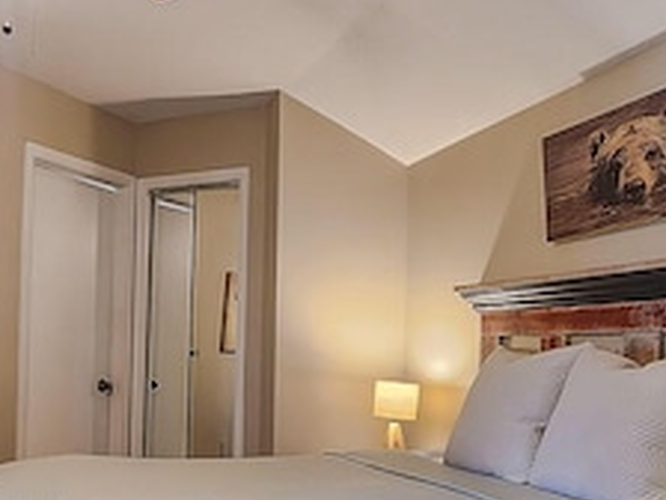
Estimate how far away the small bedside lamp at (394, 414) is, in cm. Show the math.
Opposite edges: (396, 380), (396, 449)
Real size ≈ 34.6 cm
Size in the image = 449 - 380 = 69 px
Focal length ≈ 760 px
Distance = focal length × real size / size in the image = 760 × 34.6 / 69 = 381.1 cm
